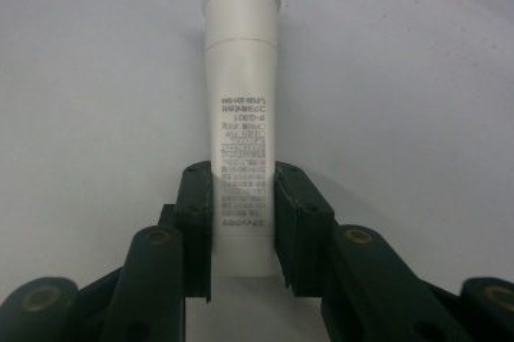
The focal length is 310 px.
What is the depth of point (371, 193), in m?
0.108
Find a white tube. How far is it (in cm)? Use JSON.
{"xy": [240, 16], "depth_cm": 7.9}
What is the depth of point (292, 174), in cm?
8.6
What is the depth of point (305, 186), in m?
0.080
